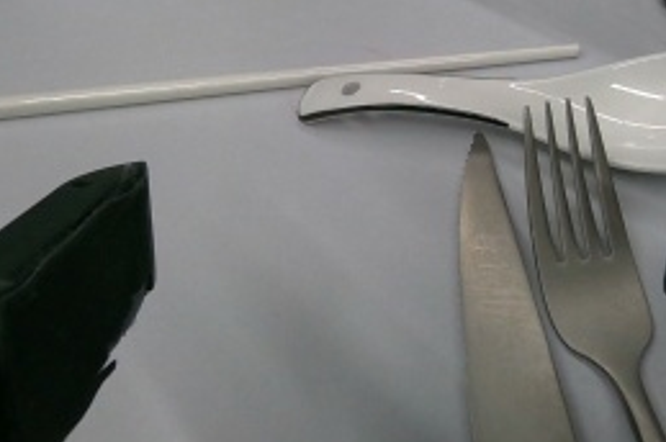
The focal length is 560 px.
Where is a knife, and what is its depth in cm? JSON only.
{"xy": [520, 420], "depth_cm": 11.9}
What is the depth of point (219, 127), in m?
0.19
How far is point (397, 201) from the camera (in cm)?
16.0
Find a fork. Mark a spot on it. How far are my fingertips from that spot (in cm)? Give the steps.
Where the fingertips would meet: pixel (396, 173), depth ~ 11.2 cm
Fork: pixel (592, 289), depth ~ 13.4 cm
Ahead = object depth - fingertip depth = 13.4 - 11.2 = 2.2 cm
Right of the fingertips ~ 4.9 cm
Down from the fingertips ~ 2.9 cm
Distance = sqrt(ahead**2 + right**2 + down**2) = sqrt(2.2**2 + 4.9**2 + 2.9**2) = 6.1 cm
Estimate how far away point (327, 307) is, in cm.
14.4
